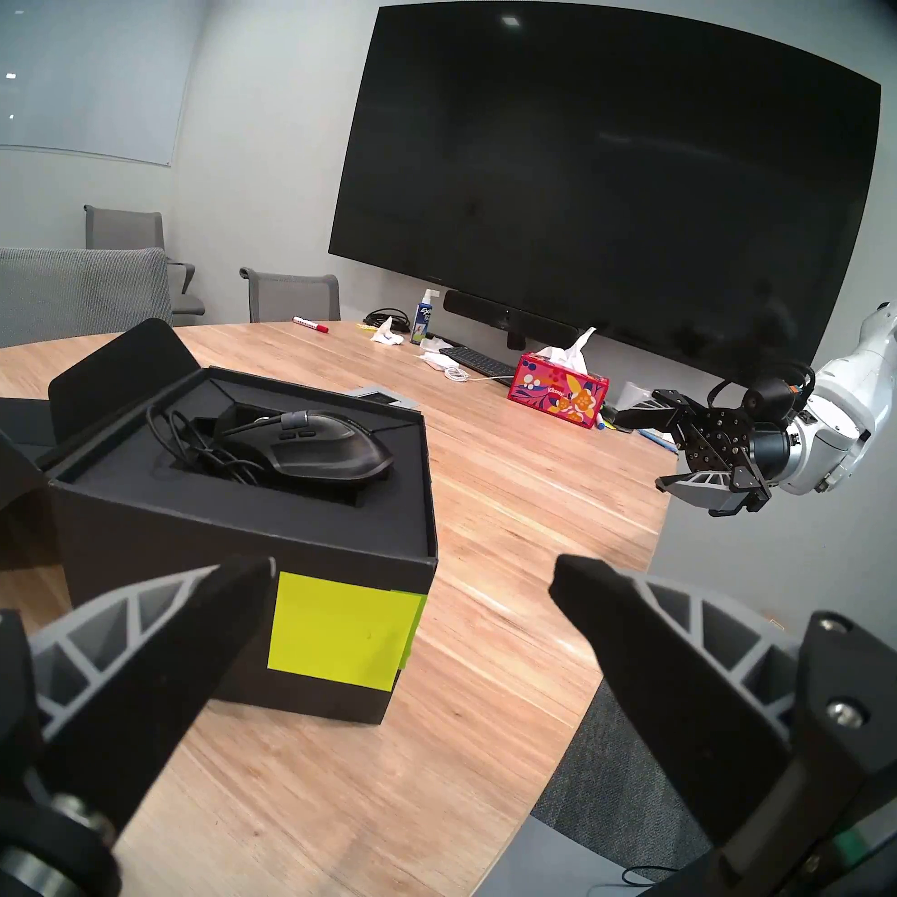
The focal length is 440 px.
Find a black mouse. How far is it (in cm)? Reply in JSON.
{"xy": [318, 446], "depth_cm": 27.7}
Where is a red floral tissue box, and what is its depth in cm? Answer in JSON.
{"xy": [567, 394], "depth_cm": 109.1}
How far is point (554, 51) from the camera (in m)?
1.117
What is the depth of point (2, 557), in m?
0.323
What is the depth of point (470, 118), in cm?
130.2
